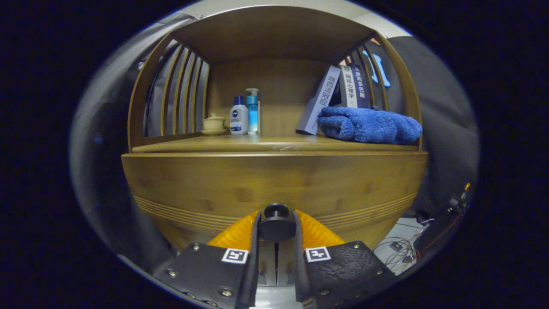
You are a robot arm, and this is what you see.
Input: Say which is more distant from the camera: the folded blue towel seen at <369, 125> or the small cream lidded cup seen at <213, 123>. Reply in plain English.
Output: Between the folded blue towel seen at <369, 125> and the small cream lidded cup seen at <213, 123>, the greater distance from the camera belongs to the small cream lidded cup.
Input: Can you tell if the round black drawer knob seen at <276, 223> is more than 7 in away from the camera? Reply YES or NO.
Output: NO
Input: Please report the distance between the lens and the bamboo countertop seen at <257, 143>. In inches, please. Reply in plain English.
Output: In this image, the depth of the bamboo countertop seen at <257, 143> is roughly 6.2 in.
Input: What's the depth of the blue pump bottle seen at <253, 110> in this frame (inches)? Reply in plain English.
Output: The camera depth at the blue pump bottle seen at <253, 110> is 16.4 in.
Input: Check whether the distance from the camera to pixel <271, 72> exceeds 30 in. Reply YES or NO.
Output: NO
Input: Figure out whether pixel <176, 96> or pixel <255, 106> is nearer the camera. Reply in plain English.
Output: Measured from the camera, the closer of pixel <255, 106> and pixel <176, 96> is pixel <176, 96>.
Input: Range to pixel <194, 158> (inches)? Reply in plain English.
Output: Looking through the camera, pixel <194, 158> is about 5.7 in away.
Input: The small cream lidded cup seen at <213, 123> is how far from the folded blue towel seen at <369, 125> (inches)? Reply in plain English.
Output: As the crow flies, the folded blue towel seen at <369, 125> to the small cream lidded cup seen at <213, 123> is 16.1 in.
